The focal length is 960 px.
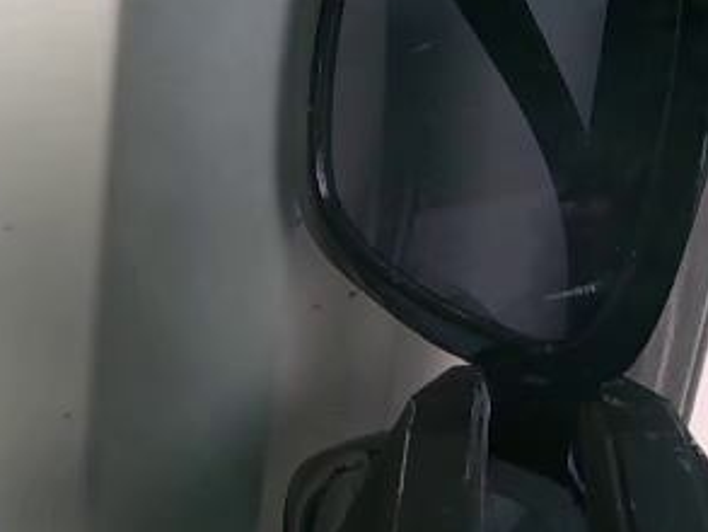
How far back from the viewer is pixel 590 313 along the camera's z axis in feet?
0.373

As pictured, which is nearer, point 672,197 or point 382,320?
point 672,197

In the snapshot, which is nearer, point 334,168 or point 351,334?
point 334,168

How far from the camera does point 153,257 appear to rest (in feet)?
0.462

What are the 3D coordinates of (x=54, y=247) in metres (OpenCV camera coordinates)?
(-0.044, -0.002, 0.146)

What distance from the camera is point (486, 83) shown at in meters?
0.119

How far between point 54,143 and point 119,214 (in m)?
0.013

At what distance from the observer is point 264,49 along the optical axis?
128 mm

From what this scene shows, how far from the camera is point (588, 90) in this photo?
11.1 centimetres

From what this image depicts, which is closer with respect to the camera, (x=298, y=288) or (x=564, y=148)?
(x=564, y=148)

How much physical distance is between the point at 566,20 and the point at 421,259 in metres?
0.036

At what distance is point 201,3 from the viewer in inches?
5.13

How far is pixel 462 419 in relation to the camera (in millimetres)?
109

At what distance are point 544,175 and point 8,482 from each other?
97mm

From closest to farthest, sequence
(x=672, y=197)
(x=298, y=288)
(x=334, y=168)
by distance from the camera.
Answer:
(x=672, y=197)
(x=334, y=168)
(x=298, y=288)

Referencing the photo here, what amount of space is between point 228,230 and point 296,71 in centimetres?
2.3

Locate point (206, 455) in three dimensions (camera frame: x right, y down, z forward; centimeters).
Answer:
(-2.1, 2.8, 13.9)

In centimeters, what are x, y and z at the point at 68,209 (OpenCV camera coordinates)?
(-4.2, -0.8, 14.5)

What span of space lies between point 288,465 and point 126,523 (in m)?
0.035

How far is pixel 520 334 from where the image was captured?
0.119m

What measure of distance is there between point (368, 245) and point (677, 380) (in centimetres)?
5.6

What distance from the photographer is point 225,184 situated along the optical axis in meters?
0.132

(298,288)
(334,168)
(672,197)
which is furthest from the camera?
(298,288)
